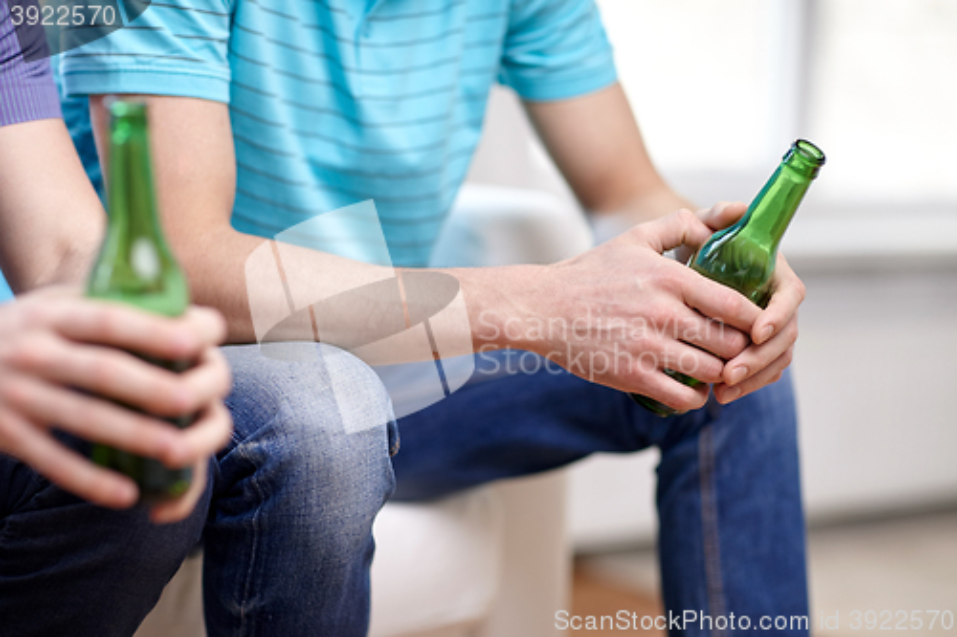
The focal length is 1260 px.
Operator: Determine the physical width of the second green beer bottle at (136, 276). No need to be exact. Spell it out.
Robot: Two inches
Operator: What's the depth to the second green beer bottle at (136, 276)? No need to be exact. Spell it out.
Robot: Twenty-eight inches
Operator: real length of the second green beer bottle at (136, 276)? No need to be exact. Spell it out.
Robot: Nine inches
